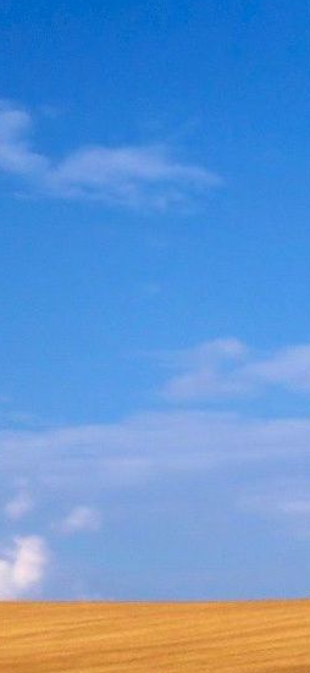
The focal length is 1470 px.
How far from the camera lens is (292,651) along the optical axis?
65.5 metres

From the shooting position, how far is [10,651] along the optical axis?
7109cm

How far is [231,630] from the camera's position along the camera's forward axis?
75.9 m

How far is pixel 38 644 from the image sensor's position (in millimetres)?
73396

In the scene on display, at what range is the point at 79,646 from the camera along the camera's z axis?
71.5 meters

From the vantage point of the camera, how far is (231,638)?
72.5 m

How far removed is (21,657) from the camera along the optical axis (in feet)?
225

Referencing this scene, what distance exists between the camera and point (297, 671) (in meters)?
58.4

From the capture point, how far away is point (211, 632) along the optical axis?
248 feet

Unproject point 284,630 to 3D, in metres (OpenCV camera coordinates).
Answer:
(6.65, 15.11, 74.71)
